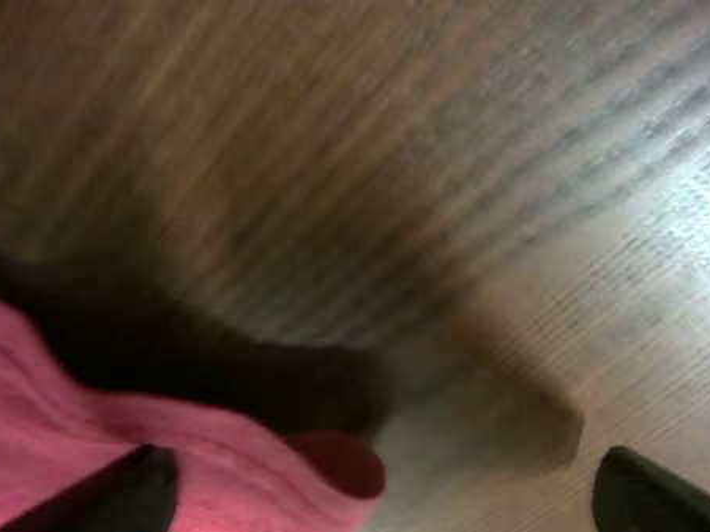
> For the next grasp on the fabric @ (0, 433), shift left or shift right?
Left, as far as I can tell.
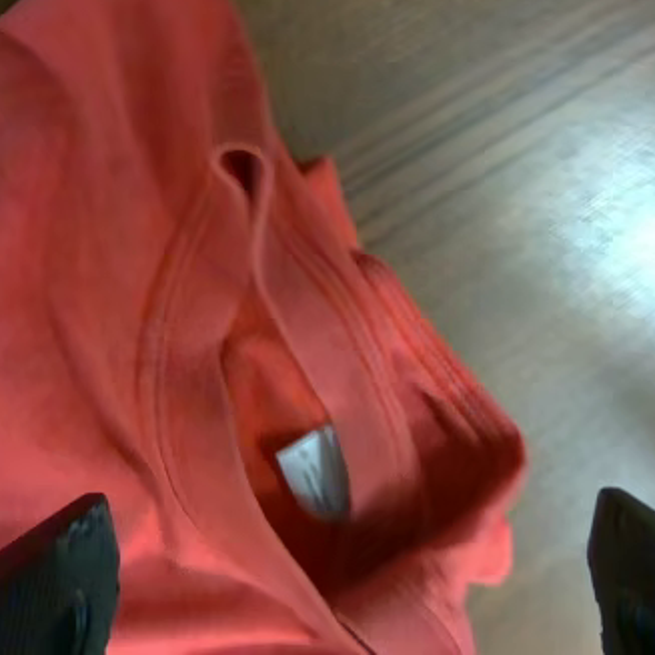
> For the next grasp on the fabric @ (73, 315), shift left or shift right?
Left, as far as I can tell.
